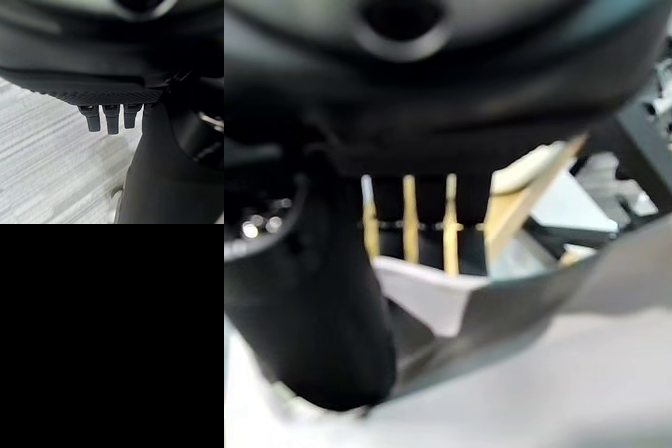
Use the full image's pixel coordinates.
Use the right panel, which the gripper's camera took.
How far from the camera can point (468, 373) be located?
0.071m

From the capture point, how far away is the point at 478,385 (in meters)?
0.068

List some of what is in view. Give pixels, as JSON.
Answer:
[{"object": "slipper", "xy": [549, 374]}]

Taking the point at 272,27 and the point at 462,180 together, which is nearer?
the point at 272,27

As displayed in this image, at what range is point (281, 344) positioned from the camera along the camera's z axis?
0.063 meters

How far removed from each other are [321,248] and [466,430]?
0.051 metres

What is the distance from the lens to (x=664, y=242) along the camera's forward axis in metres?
0.075

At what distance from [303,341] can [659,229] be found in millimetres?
94

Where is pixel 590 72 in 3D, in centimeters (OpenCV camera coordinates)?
(2.3, -2.4, 4.8)

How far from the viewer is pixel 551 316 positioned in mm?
78

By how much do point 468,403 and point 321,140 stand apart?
0.066 meters

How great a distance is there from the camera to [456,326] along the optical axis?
94 mm

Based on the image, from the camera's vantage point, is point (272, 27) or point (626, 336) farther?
point (626, 336)

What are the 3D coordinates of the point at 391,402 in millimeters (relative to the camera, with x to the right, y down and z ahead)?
(-16, 50, 76)

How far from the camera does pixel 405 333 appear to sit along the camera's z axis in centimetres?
9.7

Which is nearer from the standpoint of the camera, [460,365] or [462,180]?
[460,365]

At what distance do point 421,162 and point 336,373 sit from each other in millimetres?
60

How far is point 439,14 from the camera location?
0.041m
